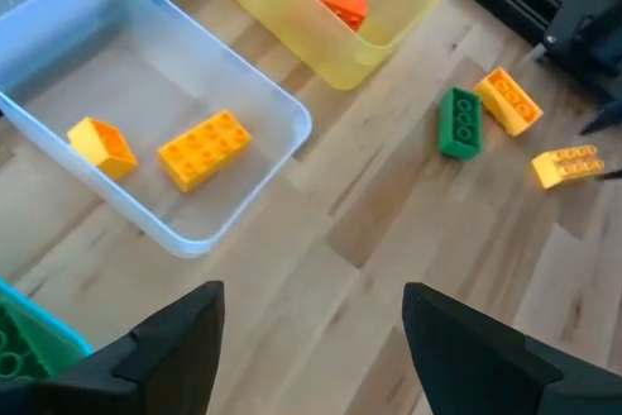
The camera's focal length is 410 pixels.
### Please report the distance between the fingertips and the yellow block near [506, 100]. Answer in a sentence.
From the fingertips, the distance to the yellow block near [506, 100] comes to 15.6in.

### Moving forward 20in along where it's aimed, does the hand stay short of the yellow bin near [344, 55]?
No.

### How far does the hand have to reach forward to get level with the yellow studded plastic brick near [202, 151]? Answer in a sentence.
The along-axis distance from the fingertips to the yellow studded plastic brick near [202, 151] works out to 7.9in.

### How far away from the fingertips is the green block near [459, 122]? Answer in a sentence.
Right now, the green block near [459, 122] is 13.1in from the gripper tips.

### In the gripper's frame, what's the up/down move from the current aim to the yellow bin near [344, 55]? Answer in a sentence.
The vertical component of the yellow bin near [344, 55]'s offset from the gripper axis, in the wrist image, is 3.0in up.

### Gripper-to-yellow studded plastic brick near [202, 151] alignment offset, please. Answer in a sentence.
To point right at the yellow studded plastic brick near [202, 151], I need to shift 2.7in left and 0.3in up.

